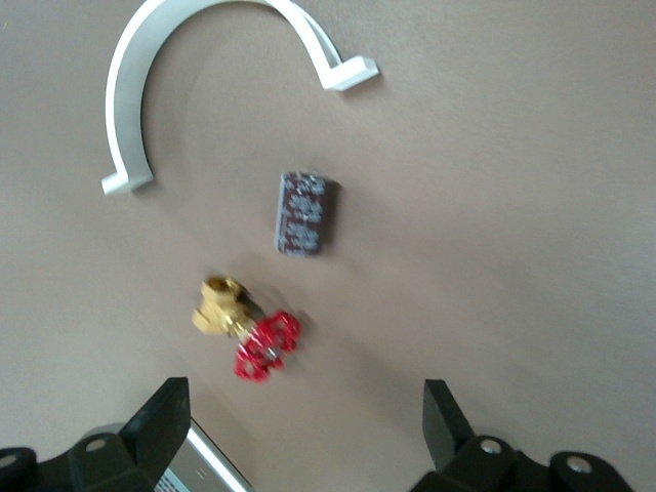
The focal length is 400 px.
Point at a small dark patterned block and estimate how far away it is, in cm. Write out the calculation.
Position in the image: (302, 214)
Edges: (296, 255), (305, 175)
Size in the image = sqrt((305 - 296)**2 + (255 - 175)**2) = 81 px
True size ~ 4.7 cm
Distance from the camera = focal length * true size / size in the image = 400 * 4.7 / 81 = 23.2 cm
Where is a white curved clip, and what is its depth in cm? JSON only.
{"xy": [132, 91], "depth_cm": 26.4}
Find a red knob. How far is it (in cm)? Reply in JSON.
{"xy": [268, 345], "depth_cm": 24.3}
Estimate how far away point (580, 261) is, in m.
0.215
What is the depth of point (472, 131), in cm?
21.7
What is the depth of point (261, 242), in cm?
27.3
